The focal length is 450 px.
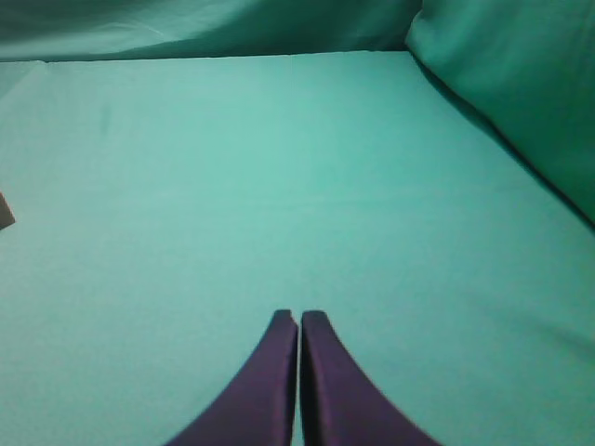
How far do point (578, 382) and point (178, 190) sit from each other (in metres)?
0.299

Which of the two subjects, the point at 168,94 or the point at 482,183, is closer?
the point at 482,183

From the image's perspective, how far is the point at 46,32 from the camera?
69.6 centimetres

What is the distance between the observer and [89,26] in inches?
27.18

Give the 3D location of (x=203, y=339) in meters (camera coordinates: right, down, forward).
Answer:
(-0.053, 0.074, 0.253)

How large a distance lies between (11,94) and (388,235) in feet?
1.592

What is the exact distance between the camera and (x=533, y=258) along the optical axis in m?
0.309

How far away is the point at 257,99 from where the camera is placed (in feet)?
1.719

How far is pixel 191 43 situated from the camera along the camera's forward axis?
684 millimetres

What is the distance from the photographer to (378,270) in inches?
11.69

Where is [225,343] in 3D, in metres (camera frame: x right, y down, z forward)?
(-0.041, 0.075, 0.250)

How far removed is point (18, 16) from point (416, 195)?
66.4 cm

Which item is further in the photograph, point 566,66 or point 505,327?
point 566,66

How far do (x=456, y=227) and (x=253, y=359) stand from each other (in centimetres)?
27.6

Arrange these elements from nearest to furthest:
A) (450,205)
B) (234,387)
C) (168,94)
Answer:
(234,387) → (450,205) → (168,94)

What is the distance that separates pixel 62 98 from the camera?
1.751ft

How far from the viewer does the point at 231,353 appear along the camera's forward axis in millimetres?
246

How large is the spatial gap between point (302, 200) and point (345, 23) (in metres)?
0.408

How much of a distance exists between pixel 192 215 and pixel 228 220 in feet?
0.093

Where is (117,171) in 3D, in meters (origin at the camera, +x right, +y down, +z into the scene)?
(-0.159, -0.030, 0.401)

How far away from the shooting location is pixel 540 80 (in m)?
0.421

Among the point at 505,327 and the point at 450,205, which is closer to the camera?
the point at 505,327

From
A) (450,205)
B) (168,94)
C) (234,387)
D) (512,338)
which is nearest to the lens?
(234,387)
